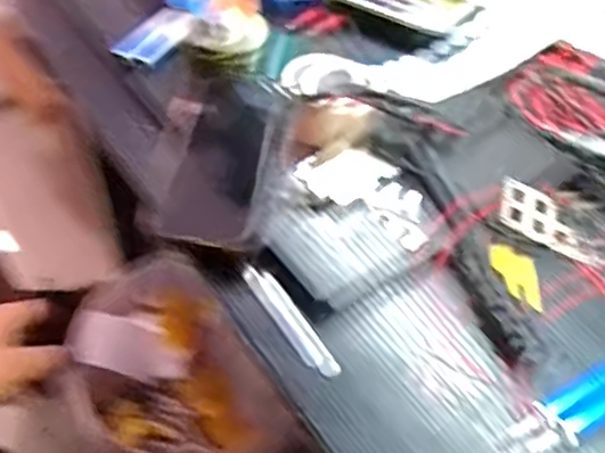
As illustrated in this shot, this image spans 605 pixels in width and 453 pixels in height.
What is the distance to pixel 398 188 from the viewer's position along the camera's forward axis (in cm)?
50.2

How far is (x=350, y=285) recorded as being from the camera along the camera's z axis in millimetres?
450

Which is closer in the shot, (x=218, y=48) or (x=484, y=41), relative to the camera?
(x=218, y=48)

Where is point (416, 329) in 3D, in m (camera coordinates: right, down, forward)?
(0.075, 0.068, 0.456)

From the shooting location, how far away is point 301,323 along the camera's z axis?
0.438 metres

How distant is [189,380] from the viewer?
825mm

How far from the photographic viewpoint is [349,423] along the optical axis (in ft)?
1.327

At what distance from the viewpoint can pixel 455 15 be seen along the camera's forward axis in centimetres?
61.3

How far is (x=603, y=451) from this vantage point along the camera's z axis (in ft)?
1.315

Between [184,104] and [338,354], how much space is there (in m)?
0.230

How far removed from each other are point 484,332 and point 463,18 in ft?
0.960

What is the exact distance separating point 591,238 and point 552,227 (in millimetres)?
29

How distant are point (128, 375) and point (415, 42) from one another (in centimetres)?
50.7

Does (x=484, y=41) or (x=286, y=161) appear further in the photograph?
(x=484, y=41)

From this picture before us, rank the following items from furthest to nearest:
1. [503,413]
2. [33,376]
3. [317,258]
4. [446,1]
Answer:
[446,1], [33,376], [317,258], [503,413]

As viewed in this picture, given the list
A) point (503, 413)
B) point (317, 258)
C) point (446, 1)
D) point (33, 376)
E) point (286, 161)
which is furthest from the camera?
point (446, 1)

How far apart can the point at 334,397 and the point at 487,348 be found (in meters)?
0.113

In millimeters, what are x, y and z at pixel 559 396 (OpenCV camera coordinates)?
(150, 99, 405)

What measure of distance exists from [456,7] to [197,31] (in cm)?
23.8

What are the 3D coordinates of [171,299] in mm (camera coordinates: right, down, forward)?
(-174, 98, 909)

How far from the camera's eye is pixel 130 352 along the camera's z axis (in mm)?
846

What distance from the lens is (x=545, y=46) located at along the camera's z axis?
620 millimetres
